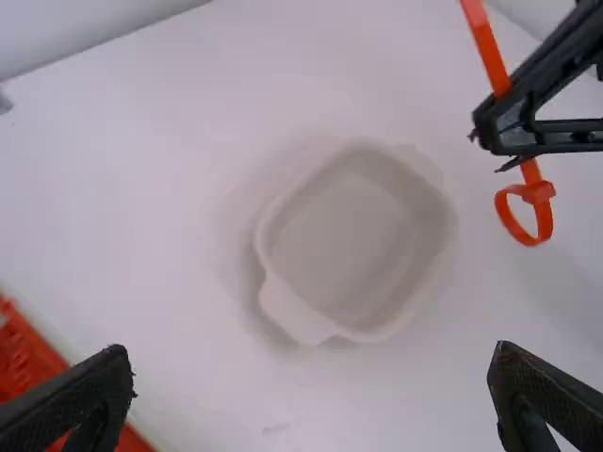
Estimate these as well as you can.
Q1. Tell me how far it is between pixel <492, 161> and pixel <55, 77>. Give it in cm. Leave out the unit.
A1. 50.4

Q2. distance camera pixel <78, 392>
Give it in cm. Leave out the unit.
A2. 7.3

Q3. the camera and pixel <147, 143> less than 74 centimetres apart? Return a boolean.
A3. True

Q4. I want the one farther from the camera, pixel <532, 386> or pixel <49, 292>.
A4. pixel <49, 292>

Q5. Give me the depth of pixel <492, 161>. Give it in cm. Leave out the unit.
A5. 47.9

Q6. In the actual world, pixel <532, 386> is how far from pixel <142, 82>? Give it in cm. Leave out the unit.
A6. 41.8

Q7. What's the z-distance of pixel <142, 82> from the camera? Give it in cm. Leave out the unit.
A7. 37.9

